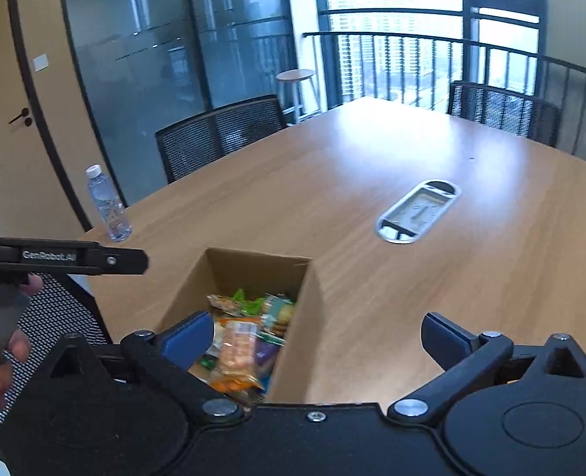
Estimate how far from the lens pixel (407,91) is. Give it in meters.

1.95 m

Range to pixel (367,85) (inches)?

86 in

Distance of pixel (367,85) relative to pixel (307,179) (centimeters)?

178 cm

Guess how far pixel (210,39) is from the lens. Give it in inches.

76 in

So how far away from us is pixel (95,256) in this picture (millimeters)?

188 mm

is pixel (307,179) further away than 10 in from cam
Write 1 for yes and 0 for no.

1

